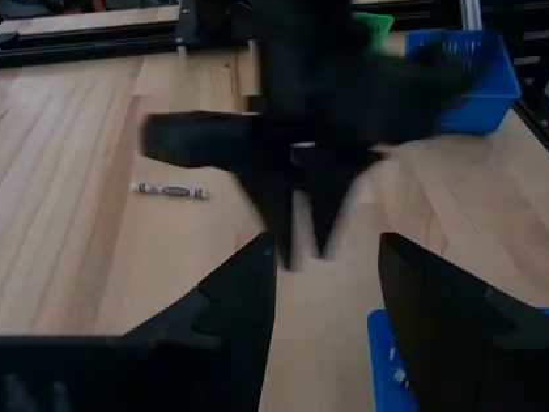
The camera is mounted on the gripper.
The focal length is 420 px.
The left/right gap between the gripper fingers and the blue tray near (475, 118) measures 181 millimeters to the right.
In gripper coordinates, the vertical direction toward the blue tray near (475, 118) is down.
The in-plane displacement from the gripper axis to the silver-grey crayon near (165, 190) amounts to 144 millimeters to the left and 100 millimeters down.
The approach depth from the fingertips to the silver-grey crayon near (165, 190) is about 302 millimeters.
